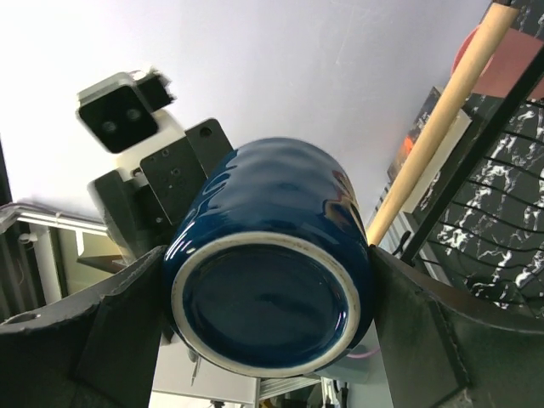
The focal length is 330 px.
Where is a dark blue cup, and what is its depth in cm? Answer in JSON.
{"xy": [269, 282], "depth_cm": 11.7}
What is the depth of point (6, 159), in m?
0.82
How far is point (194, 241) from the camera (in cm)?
10.9
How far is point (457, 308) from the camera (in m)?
0.08
